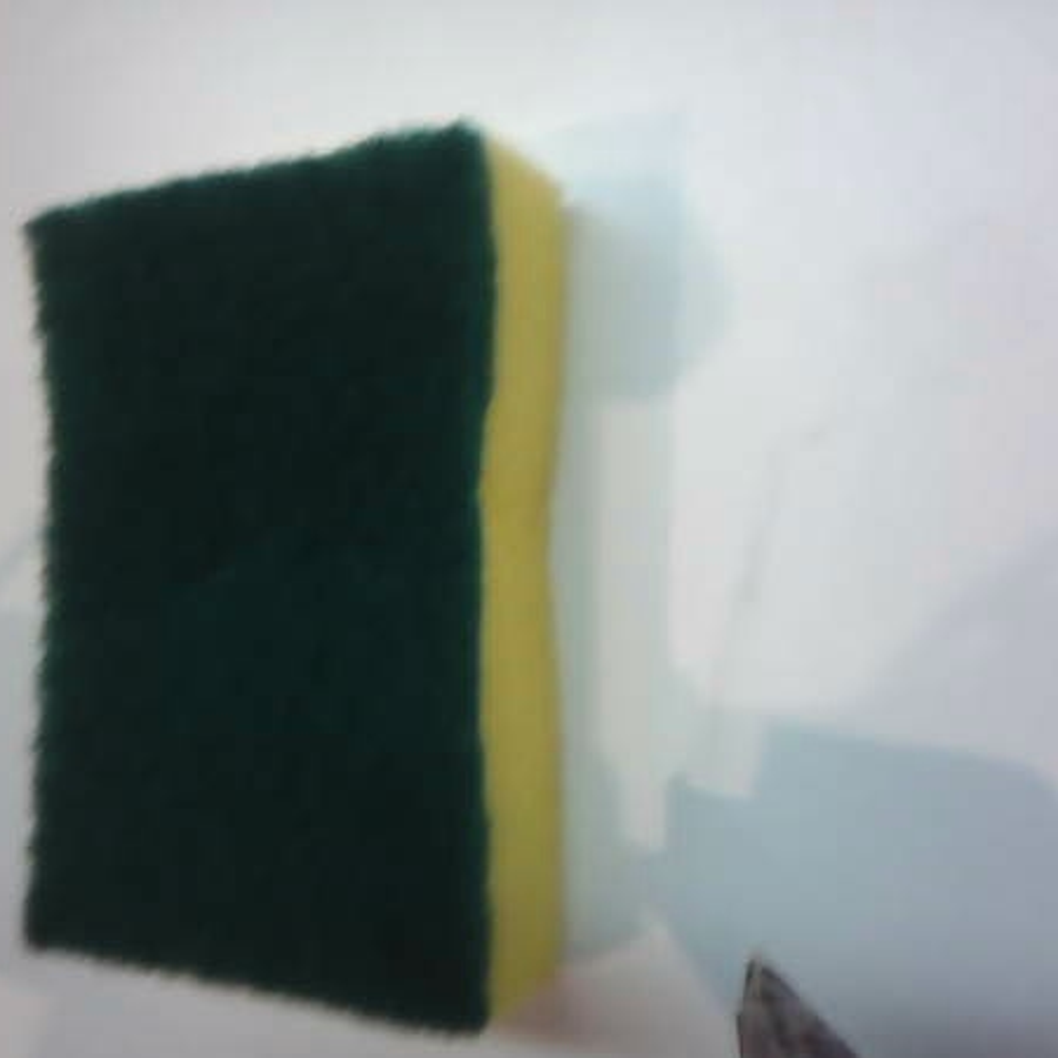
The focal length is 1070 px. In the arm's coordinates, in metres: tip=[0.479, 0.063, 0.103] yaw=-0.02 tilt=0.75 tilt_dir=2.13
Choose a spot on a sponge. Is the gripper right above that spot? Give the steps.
Sponge: pixel (299, 687)
Going straight down, the gripper lands at: (509, 885)
Offset right in the picture ~ -0.027 m
Offset up in the picture ~ 0.022 m
Picture right, in the arm's axes = (cos(yaw), sin(yaw)) = (cos(-0.02), sin(-0.02)) = (1.000, -0.020)
Picture up, in the arm's axes = (-sin(yaw), cos(yaw)) = (0.020, 1.000)
Move = offset right * picture right + offset up * picture up = -0.027 * (1.000, -0.020) + 0.022 * (0.020, 1.000) = (-0.027, 0.023) m
New position = tip + move = (0.479, 0.063) + (-0.027, 0.023) = (0.452, 0.086) m
Length of the move = sqrt((-0.027)**2 + 0.023**2) = 0.035 m
Lined up (within 0.02 m)? 0.035 >= 0.02, so no
